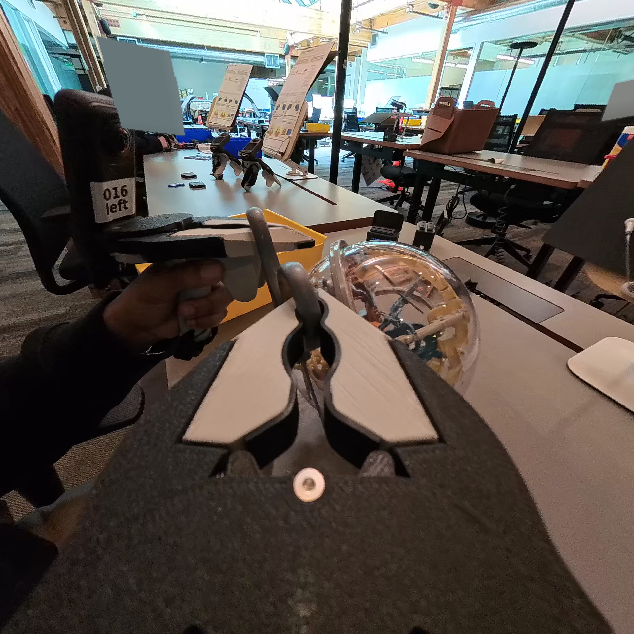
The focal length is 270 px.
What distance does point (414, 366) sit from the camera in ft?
0.281

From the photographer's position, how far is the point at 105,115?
0.577ft

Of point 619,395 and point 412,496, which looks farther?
point 619,395

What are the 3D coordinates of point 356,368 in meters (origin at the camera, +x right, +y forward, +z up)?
(0.013, 0.085, -0.016)

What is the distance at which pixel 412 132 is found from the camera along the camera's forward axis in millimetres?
4375

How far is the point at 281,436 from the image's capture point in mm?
70

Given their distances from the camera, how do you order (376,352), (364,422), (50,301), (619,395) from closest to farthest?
1. (364,422)
2. (376,352)
3. (619,395)
4. (50,301)

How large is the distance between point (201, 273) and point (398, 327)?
0.156 m

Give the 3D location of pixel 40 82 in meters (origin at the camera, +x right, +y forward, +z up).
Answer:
(-4.390, 4.218, 3.725)

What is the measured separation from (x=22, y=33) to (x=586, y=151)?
737.3 cm

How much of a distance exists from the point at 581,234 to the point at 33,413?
27.38 inches

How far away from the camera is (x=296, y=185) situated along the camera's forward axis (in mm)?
1153

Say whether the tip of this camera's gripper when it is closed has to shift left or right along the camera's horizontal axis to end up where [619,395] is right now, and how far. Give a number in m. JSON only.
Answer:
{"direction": "right", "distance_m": 0.404}

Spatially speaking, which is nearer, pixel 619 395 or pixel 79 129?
pixel 79 129

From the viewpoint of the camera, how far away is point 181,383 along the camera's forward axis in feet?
0.259

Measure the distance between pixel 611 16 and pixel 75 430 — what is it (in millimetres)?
8231

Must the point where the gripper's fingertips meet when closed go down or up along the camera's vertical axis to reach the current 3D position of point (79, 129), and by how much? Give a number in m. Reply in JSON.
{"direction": "up", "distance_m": 0.106}

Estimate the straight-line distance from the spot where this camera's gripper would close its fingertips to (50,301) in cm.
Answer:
223.2

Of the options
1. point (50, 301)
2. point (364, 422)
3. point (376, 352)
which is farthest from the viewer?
point (50, 301)

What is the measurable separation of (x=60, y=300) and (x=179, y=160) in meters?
1.141

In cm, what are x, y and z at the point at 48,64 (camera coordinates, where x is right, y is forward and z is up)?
(-444.9, 440.5, 418.6)

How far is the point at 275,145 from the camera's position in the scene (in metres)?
1.205

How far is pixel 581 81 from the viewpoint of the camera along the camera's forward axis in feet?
14.449

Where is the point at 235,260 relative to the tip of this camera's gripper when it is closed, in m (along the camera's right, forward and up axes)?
(-0.063, 0.054, 0.029)

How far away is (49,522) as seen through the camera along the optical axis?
314 mm

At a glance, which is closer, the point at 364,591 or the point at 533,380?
the point at 364,591

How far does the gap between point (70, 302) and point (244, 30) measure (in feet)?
20.260
